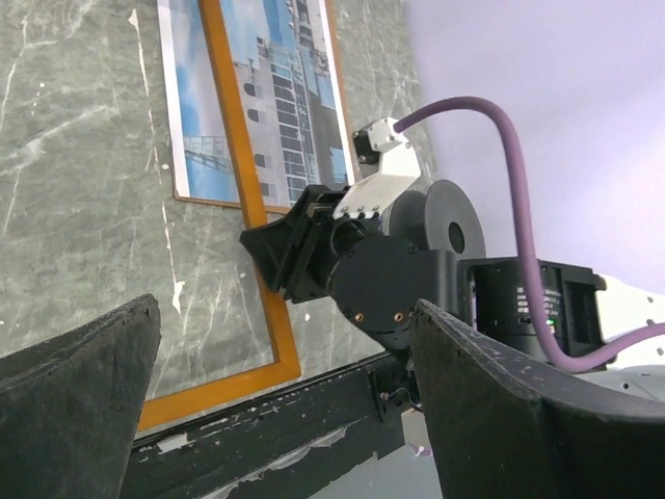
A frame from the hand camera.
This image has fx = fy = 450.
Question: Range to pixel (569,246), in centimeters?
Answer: ~80.4 cm

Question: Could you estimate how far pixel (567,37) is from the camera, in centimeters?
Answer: ~79.0 cm

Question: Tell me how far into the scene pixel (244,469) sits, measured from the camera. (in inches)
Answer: ~17.7 in

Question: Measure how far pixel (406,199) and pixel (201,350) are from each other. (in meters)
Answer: ~0.464 m

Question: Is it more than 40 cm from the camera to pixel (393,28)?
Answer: yes

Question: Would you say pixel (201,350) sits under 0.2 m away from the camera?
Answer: no

